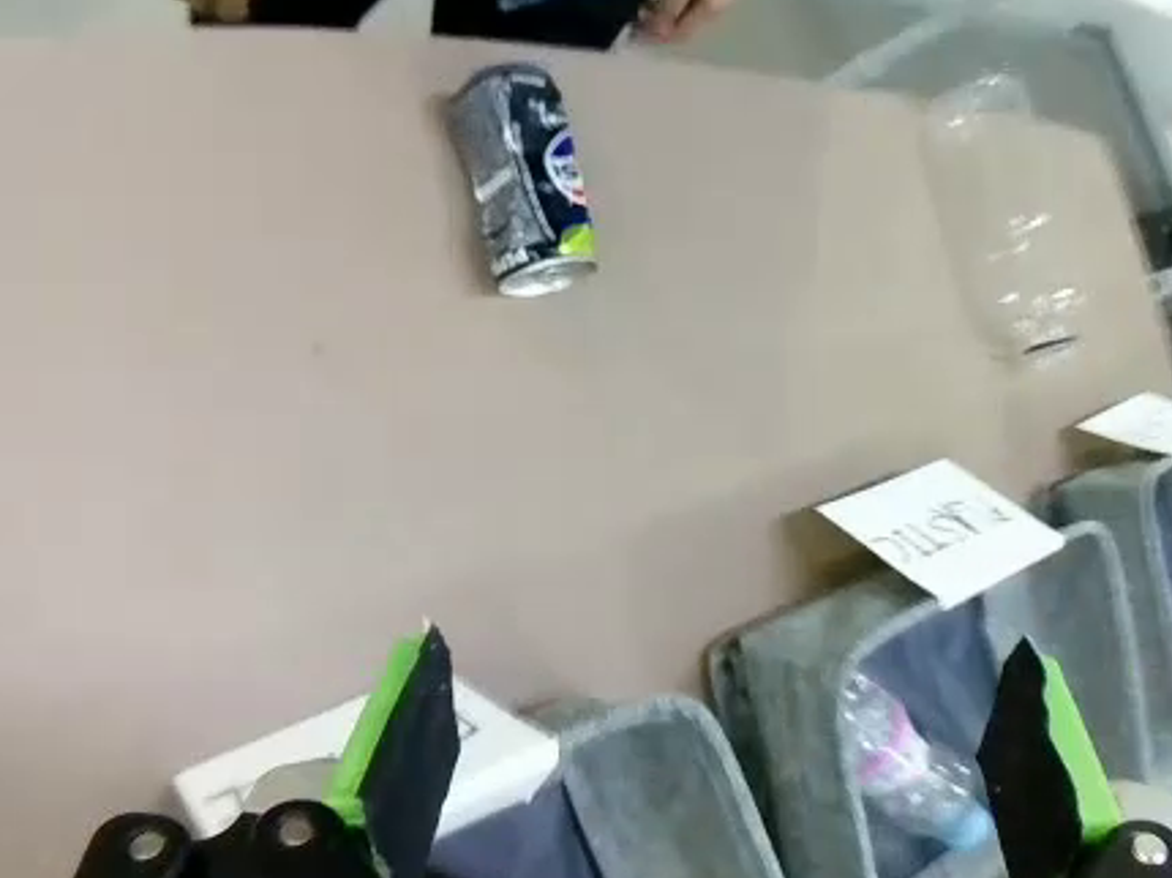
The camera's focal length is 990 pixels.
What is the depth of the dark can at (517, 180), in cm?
50.4
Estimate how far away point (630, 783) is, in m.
0.448
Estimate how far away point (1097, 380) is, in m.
0.836
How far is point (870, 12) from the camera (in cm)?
233.4
